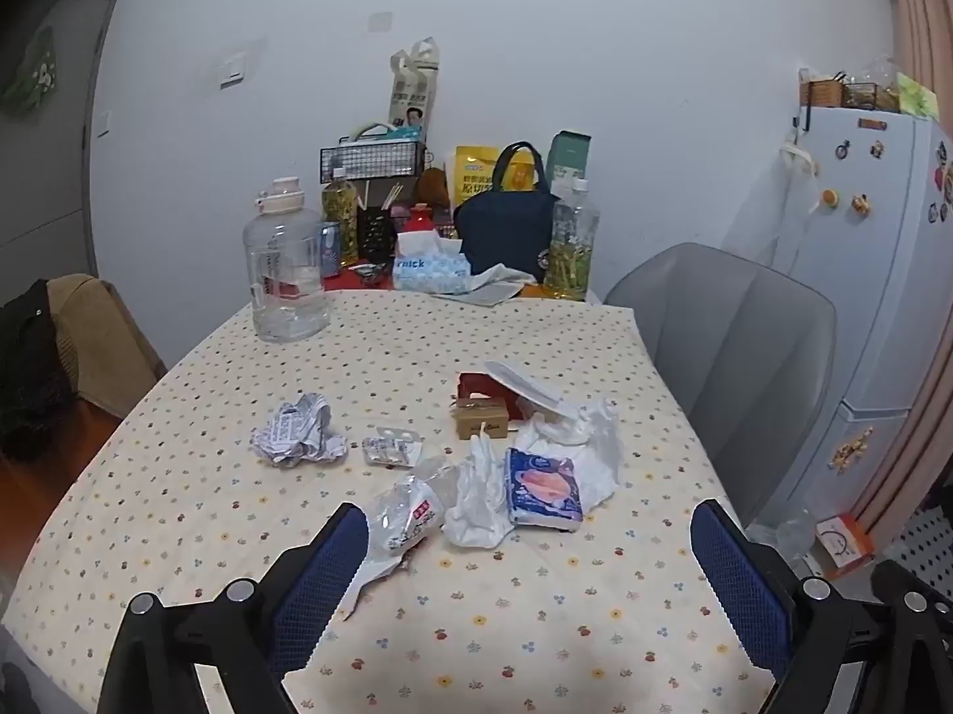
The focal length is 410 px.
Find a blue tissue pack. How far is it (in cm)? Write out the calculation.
Pixel: (540, 486)
Opposite edges: (505, 485), (578, 494)
Size in the image = sqrt((578 - 505)^2 + (494 - 485)^2) = 74 px
True size: about 5.6 cm
Depth = focal length * true size / size in the image = 410 * 5.6 / 74 = 31.0 cm
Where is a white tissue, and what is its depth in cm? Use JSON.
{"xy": [478, 522], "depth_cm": 26.0}
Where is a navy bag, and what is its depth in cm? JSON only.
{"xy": [503, 226], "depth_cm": 75.4}
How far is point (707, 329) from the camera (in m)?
0.713
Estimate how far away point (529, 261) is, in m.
0.789
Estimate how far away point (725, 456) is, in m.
0.658
